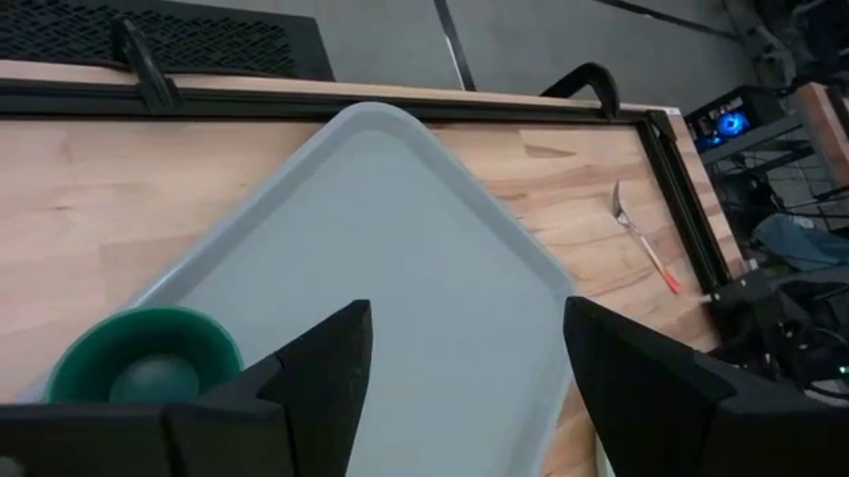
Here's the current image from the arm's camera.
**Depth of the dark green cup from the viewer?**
Close to 28.5 cm.

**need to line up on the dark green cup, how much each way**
Just 19.4 cm to the left and 11.3 cm down.

